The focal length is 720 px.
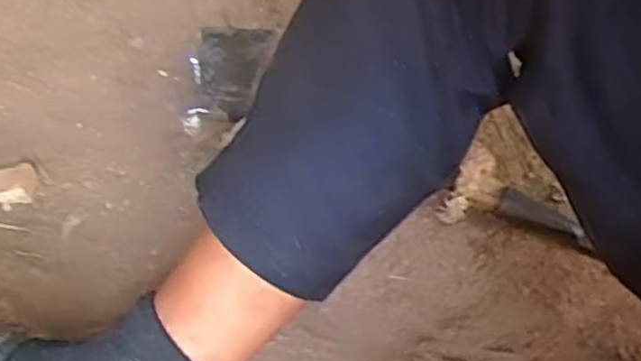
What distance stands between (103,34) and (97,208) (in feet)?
0.643

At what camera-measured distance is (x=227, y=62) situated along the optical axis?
0.711 m

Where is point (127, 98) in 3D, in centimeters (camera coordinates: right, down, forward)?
(-19.0, -8.0, 70.8)

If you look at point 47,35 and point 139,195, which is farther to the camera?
point 47,35

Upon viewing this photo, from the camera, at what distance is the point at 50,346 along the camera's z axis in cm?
41.3

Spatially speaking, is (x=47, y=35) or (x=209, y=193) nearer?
(x=209, y=193)

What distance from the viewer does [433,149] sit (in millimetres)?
388

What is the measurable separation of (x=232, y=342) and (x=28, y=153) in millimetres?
366

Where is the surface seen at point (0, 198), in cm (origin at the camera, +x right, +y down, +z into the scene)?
(-28.5, 1.6, 64.1)

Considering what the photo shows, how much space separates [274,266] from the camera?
38.5 centimetres

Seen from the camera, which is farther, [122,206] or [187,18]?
[187,18]

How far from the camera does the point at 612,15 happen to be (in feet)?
1.067

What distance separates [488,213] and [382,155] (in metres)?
0.277

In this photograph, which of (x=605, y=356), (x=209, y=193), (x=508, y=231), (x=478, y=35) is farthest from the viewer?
(x=508, y=231)

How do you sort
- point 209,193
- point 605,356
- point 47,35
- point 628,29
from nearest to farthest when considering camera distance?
point 628,29, point 209,193, point 605,356, point 47,35

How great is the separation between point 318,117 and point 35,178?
363 millimetres

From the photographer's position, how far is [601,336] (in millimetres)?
551

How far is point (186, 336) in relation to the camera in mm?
388

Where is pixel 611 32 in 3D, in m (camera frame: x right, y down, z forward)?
(0.132, -0.067, 0.327)

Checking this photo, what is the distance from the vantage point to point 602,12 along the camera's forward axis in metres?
0.324

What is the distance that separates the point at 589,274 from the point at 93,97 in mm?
482

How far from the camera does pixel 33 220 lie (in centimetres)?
63.9

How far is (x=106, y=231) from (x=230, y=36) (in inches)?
9.30
